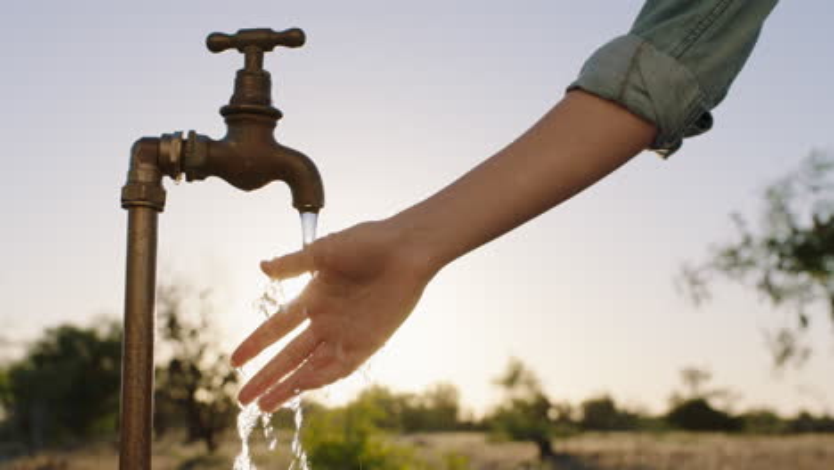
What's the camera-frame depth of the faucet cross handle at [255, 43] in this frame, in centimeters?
92.5 centimeters.
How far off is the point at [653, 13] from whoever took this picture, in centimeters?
61.5 centimeters.
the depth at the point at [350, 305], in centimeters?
66.9 centimeters.
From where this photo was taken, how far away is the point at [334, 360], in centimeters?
68.5 centimeters.
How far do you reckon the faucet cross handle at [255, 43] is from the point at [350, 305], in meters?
0.314 meters.
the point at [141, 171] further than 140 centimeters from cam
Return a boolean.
False
